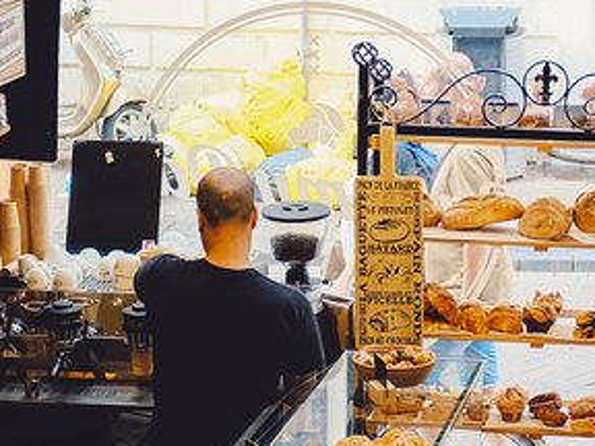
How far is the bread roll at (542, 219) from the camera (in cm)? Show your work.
Edges: (519, 220), (572, 220)
True size ≈ 17.0 cm
Size in pixels = 572 - 519 = 53 px
Focal length ≈ 1870 px
Depth = focal length · true size / size in pixels = 1870 · 17.0 / 53 = 599.8 cm
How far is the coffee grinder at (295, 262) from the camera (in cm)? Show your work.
Edges: (315, 202), (315, 310)
True size ≈ 38.7 cm
Size in pixels = 310 - 202 = 108 px
Depth = focal length · true size / size in pixels = 1870 · 38.7 / 108 = 670.1 cm
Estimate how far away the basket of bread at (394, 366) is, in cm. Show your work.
Edges: (354, 364), (435, 361)
True size ≈ 22.2 cm
Size in pixels = √((435 - 354)² + (364 - 361)²) = 81 px
Depth = focal length · true size / size in pixels = 1870 · 22.2 / 81 = 512.5 cm
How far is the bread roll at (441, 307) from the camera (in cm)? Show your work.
Edges: (435, 284), (436, 323)
True size ≈ 12.7 cm
Size in pixels = √((436 - 435)² + (323 - 284)²) = 39 px
Depth = focal length · true size / size in pixels = 1870 · 12.7 / 39 = 608.9 cm
